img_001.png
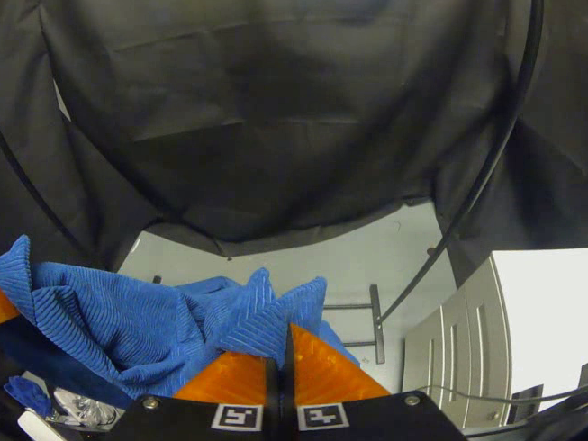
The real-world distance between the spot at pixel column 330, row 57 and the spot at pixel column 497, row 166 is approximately 783 mm.
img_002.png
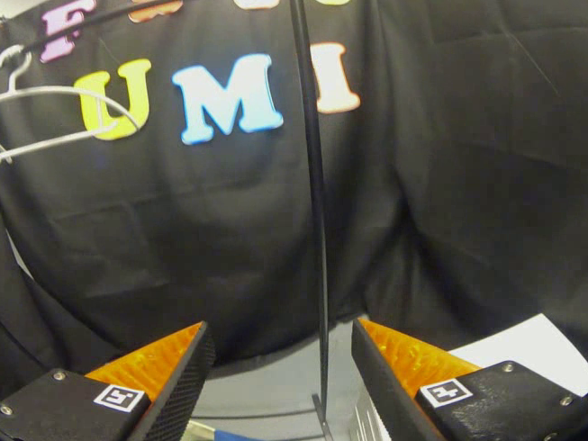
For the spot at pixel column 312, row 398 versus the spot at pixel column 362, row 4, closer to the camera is the spot at pixel column 362, row 4.
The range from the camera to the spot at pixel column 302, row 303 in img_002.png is 1178 mm.
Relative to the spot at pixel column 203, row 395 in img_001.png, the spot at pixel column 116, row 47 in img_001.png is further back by 491 mm.
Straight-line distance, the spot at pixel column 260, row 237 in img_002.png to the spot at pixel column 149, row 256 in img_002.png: 415 mm.
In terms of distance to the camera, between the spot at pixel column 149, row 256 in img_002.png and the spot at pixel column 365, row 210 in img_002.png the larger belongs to the spot at pixel column 365, row 210 in img_002.png.
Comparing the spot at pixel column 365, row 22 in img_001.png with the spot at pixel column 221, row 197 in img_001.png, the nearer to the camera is the spot at pixel column 365, row 22 in img_001.png.
